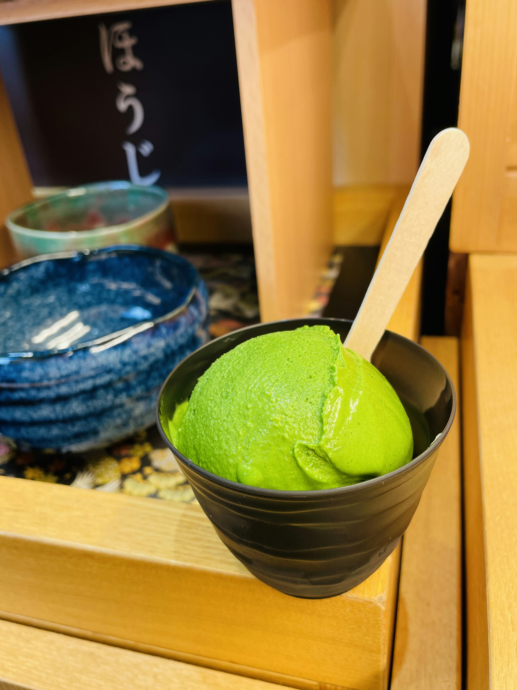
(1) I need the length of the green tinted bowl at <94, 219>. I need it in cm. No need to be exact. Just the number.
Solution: 11
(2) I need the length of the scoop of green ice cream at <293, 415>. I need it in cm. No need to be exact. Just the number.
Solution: 7
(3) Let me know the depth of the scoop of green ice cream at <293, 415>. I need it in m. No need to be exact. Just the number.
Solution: 0.22
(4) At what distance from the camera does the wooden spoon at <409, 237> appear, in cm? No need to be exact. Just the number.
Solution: 25
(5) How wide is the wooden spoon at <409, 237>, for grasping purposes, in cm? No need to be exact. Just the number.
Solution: 1
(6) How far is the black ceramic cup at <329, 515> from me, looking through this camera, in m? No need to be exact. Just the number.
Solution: 0.21
